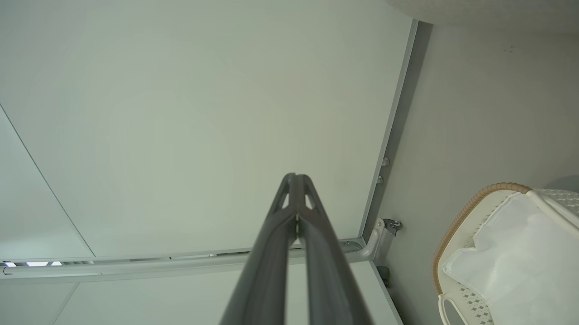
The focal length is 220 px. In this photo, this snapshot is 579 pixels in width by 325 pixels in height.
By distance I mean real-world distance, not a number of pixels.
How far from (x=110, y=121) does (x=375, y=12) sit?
824mm

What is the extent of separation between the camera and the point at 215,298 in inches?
30.14

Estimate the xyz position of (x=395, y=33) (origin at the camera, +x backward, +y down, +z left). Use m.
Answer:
(-0.618, -0.361, -0.299)

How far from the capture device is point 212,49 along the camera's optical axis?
1.971 feet

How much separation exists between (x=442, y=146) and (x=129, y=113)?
3.001 feet

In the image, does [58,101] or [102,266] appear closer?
[58,101]

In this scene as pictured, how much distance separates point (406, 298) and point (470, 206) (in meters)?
0.619

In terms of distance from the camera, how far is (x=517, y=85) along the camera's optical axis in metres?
0.416

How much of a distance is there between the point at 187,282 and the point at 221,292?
137mm

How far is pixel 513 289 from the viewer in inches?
14.87

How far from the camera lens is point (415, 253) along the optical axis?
2.449ft

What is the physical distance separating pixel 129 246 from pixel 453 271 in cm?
113.3

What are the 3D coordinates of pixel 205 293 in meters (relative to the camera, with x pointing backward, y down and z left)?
(-0.778, 0.472, 0.297)

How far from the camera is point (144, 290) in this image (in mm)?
773

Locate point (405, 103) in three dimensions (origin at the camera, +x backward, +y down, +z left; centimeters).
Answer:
(-76.4, -20.0, -40.4)

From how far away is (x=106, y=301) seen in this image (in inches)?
28.77

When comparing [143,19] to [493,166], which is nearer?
[493,166]

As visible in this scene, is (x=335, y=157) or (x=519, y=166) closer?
(x=519, y=166)

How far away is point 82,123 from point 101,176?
194 mm

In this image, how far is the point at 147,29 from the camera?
1.835 ft

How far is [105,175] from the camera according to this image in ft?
2.437

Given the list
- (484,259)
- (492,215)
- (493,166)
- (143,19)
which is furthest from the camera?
(143,19)

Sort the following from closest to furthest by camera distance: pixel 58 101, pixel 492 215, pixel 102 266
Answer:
pixel 492 215
pixel 58 101
pixel 102 266
